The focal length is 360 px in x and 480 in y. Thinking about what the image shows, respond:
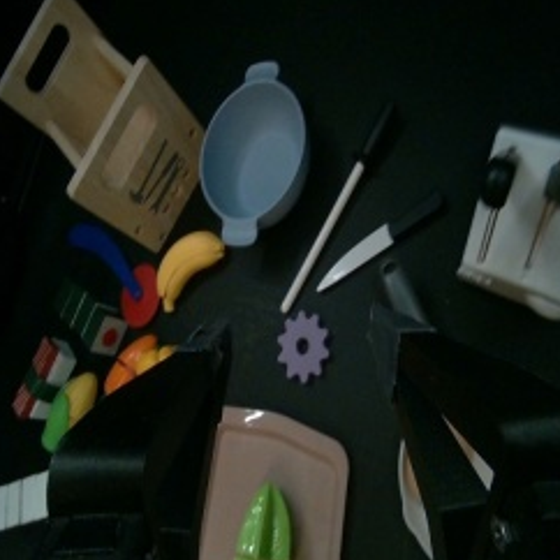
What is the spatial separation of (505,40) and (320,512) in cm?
38.4

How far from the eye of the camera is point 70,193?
0.372m

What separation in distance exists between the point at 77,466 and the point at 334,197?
34.9 cm

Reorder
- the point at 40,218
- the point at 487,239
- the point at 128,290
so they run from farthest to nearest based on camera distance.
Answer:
the point at 40,218 > the point at 128,290 > the point at 487,239

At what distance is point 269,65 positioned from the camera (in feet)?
1.303

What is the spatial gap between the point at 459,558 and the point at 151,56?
2.057 feet

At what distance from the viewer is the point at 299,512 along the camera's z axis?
33.9cm

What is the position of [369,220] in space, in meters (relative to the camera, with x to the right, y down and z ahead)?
(0.091, -0.045, 0.371)

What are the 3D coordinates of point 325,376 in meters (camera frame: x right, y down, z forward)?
(0.045, 0.071, 0.357)

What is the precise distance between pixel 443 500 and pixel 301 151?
0.296 metres

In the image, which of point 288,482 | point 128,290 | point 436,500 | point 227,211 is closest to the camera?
point 436,500

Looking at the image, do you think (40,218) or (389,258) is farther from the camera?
(40,218)

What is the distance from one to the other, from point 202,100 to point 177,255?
0.595ft

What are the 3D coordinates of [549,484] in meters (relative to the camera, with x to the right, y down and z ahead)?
(0.053, 0.030, 0.070)

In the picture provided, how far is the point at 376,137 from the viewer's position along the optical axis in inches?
14.45

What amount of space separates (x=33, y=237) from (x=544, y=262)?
69.7 cm

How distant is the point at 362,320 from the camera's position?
0.354 m

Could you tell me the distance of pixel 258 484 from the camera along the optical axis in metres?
0.361

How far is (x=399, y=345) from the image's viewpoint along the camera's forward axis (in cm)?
11.7

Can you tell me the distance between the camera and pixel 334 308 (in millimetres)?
368

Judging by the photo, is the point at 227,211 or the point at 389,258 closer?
the point at 389,258

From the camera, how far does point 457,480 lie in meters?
0.103

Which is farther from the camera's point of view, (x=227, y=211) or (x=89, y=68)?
(x=89, y=68)
